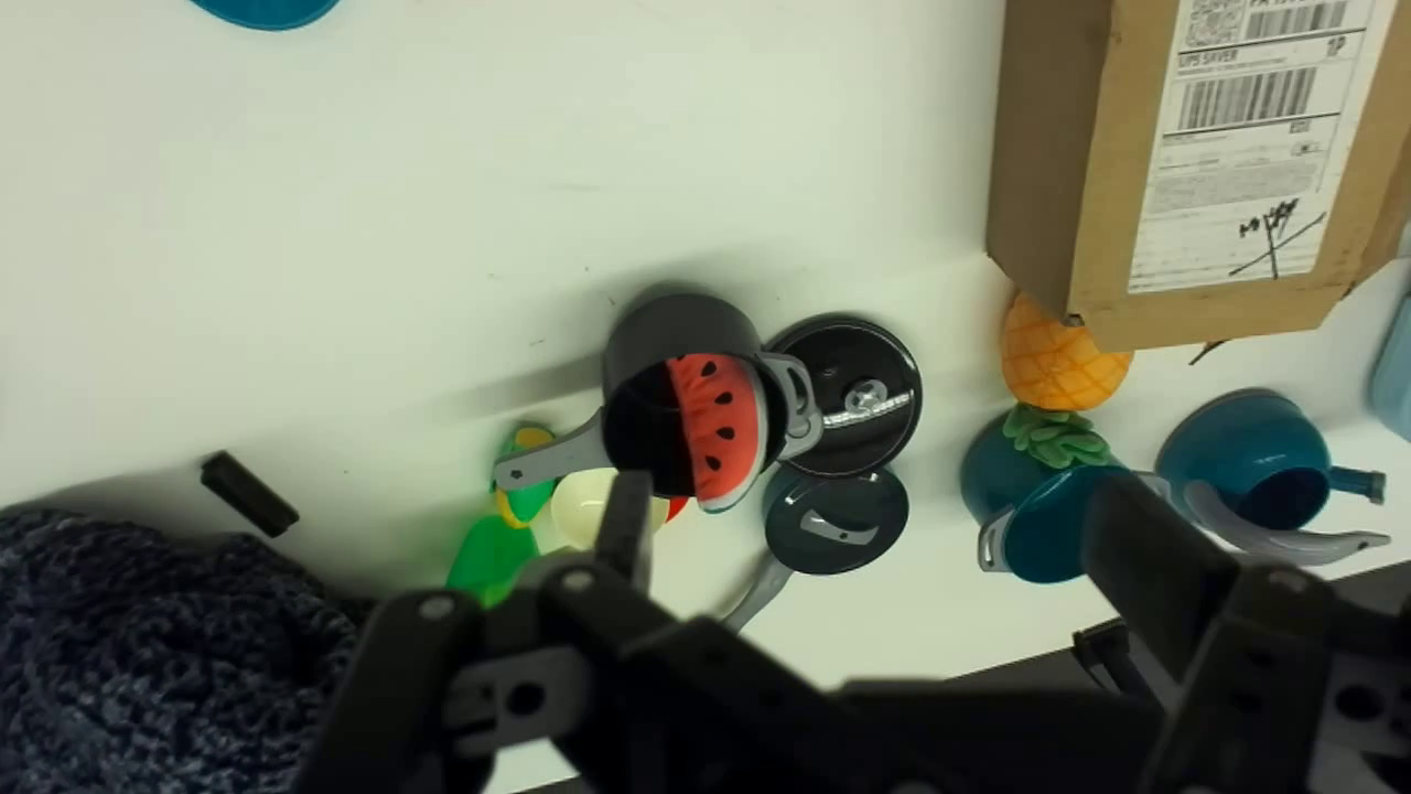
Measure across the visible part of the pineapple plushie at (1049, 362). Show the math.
Physical size ~ 7.8 cm
Endpoints: (1002, 337), (1111, 396)
Size in pixels = sqrt((1111 - 1002)**2 + (396 - 337)**2) = 124 px
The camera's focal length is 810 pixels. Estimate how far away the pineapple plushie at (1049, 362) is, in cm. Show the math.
Depth = focal length * physical size / size in pixels = 810 * 7.8 / 124 = 51.0 cm
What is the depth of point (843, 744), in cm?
7.6
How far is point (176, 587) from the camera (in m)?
0.504
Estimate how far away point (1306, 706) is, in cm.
8.4
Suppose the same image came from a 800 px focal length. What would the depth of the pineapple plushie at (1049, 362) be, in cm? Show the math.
Depth = focal length * physical size / size in pixels = 800 * 7.8 / 124 = 50.3 cm
